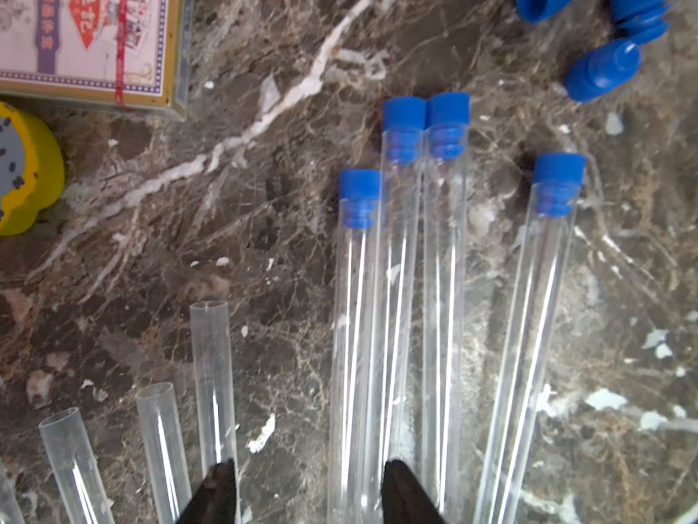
Prompt: Is the gripper more to the left than the test tubes located at (446, 319) is?
Response: yes

Prompt: would 100 millimeters of forward travel leave the gripper short of the test tubes located at (446, 319)
Response: no

